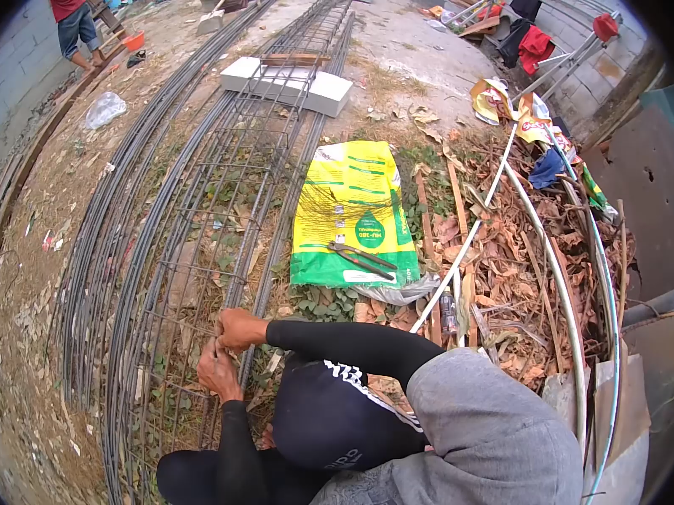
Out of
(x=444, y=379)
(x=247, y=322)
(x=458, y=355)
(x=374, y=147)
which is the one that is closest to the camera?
(x=444, y=379)

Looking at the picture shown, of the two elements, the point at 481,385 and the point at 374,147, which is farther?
the point at 374,147

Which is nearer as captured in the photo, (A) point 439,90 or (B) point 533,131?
(B) point 533,131

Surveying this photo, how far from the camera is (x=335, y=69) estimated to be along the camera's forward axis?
1.080 m

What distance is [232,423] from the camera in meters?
0.365

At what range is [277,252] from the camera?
758mm

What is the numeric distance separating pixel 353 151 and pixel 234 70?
2.160 feet

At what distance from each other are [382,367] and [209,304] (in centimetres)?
54.5

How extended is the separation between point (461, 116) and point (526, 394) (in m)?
1.334

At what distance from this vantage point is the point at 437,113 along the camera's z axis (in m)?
1.080

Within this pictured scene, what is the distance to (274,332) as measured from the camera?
0.396 metres

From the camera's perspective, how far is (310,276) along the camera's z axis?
0.698 metres

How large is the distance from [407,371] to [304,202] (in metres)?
0.532

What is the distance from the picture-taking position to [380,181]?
831mm

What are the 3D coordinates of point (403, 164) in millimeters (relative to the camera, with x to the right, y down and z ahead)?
(247, -329, 905)

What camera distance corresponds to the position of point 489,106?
3.491 feet

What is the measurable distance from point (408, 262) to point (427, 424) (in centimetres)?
57.8

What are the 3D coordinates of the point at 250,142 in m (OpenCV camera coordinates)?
(-0.322, -0.423, 0.880)

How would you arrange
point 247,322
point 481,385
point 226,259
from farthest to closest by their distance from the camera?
1. point 226,259
2. point 247,322
3. point 481,385

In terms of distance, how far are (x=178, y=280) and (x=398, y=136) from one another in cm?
96.4

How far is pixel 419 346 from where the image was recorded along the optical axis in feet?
1.186

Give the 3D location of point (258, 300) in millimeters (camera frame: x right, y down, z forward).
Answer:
(-224, 138, 709)

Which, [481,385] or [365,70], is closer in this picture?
[481,385]
